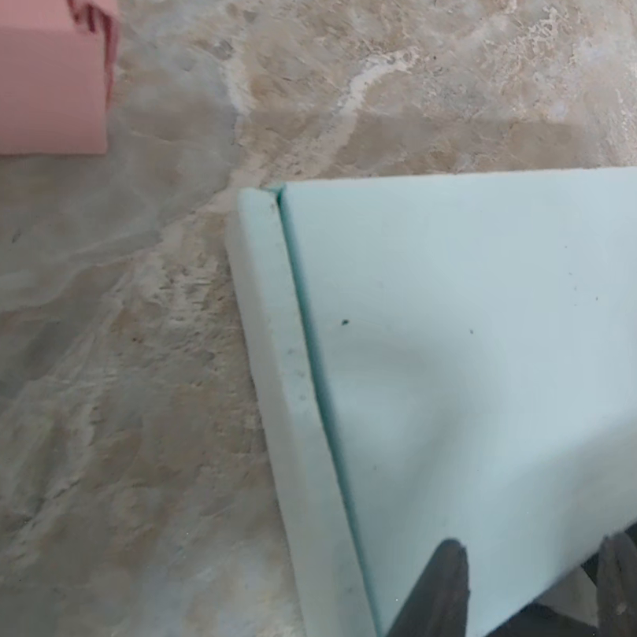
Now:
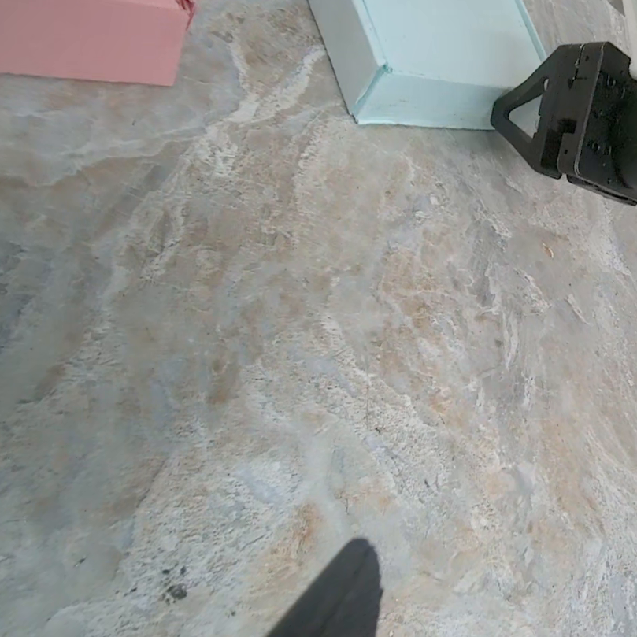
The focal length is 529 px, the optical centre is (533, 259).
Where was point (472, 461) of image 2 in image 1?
out of view
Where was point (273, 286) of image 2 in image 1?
[255, 539]
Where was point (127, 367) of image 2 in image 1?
out of view
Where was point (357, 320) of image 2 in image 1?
hidden
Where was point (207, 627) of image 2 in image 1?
out of view
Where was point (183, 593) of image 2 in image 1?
out of view
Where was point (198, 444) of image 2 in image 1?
out of view
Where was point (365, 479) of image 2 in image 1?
out of view
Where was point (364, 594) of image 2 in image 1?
on the gripper
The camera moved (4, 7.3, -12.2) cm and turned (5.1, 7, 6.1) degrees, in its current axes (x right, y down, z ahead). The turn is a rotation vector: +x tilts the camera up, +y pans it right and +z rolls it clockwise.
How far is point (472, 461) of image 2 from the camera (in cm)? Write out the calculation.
In image 1: out of view, so can't triangulate
Depth by eye ≈ 27.2 cm
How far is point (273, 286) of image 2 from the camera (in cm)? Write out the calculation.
In image 1: (255, 539)
Lens distortion: small, but non-square pixels can throw off triangulation
Depth by eye ≈ 23.8 cm
